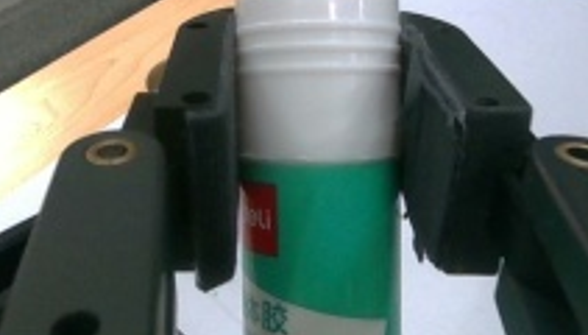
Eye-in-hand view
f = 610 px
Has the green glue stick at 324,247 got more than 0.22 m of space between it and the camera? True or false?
False.

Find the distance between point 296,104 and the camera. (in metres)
0.097 m.

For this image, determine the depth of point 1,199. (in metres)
0.313 m.

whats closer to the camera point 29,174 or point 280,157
Point 280,157.

